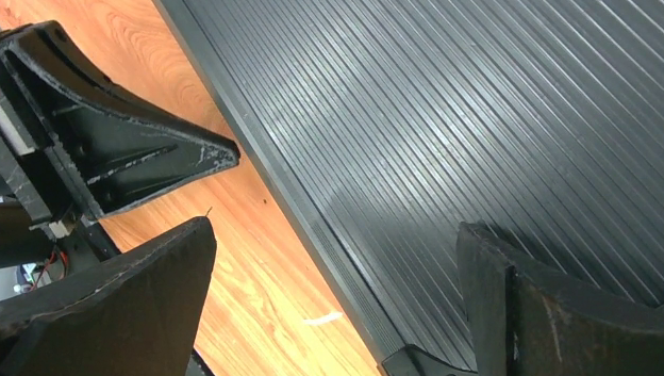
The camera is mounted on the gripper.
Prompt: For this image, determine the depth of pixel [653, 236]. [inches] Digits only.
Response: 4.7

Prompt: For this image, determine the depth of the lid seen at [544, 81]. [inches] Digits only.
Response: 5.2

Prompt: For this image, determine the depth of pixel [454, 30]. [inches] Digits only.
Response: 5.8

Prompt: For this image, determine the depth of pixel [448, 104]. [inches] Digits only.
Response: 6.0

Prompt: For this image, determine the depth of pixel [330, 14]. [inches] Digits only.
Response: 6.9

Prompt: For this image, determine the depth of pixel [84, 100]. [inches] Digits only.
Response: 8.9

